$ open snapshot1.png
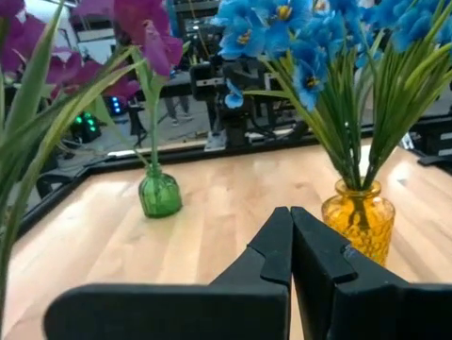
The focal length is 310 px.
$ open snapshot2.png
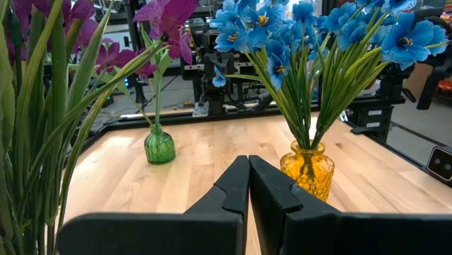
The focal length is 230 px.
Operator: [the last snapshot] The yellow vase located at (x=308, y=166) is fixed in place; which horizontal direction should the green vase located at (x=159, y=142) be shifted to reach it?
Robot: right
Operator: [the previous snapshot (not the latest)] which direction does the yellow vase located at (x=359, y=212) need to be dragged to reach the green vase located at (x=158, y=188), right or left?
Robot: left
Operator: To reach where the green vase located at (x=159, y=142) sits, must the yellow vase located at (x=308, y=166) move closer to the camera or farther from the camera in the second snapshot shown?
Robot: farther
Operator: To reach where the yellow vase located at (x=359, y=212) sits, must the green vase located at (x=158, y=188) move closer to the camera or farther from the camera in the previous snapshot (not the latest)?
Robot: closer
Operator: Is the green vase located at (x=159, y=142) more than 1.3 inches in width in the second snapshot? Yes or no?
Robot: Yes.
